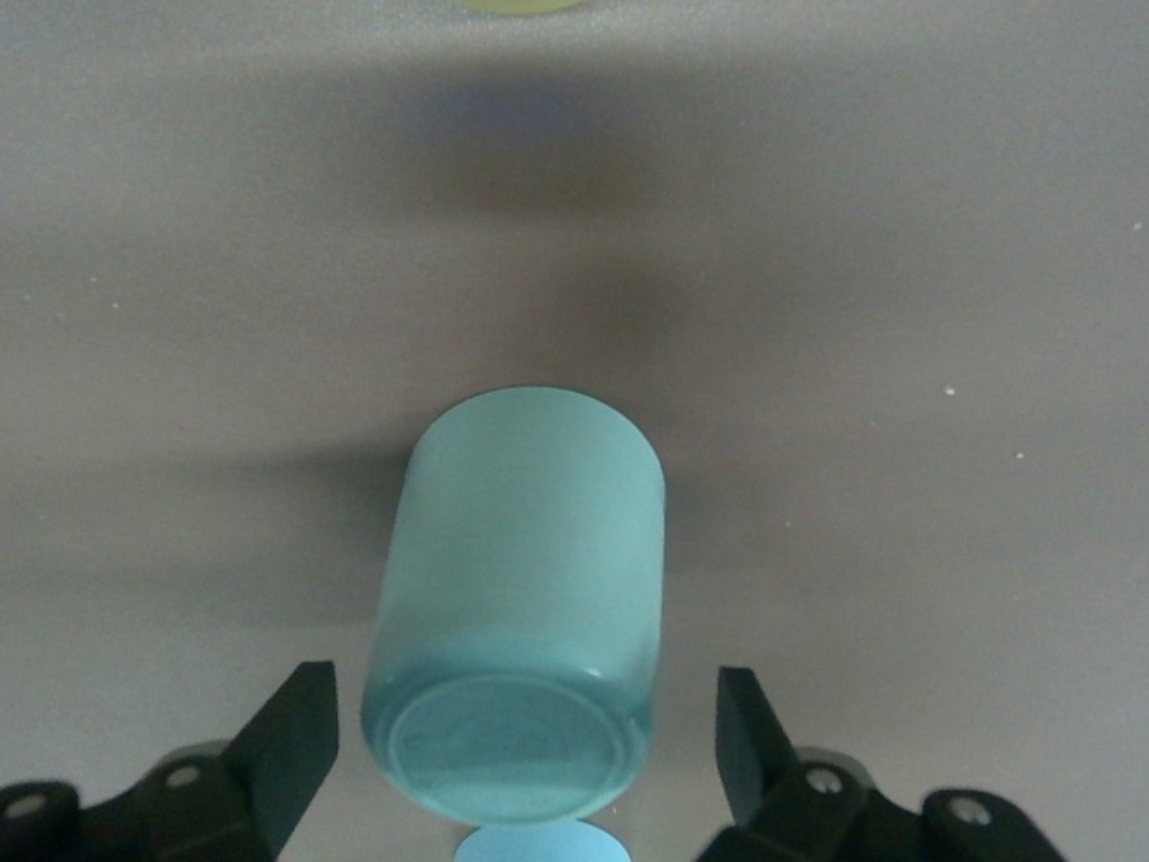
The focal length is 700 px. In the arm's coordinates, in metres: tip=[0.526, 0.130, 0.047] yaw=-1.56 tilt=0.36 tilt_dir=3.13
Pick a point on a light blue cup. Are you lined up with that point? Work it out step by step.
Light blue cup: pixel (508, 695)
Going straight down, the gripper lands at: (533, 686)
Offset right in the picture ≈ -0.002 m
Offset up in the picture ≈ 0.031 m
Picture right, in the arm's axes = (cos(yaw), sin(yaw)) = (cos(-1.56), sin(-1.56)) = (0.011, -1.000)
Picture up, in the arm's axes = (-sin(yaw), cos(yaw)) = (1.000, 0.011)
Move = offset right × picture right + offset up × picture up = -0.002 × (0.011, -1.000) + 0.031 × (1.000, 0.011) = (0.031, 0.002) m
Target = tip + move = (0.526, 0.130) + (0.031, 0.002) = (0.557, 0.132) m
Distance to move = √(0.031² + 0.002²) = 0.031 m
Lined up (within 0.02 m)? 0.031 ≥ 0.02, so no
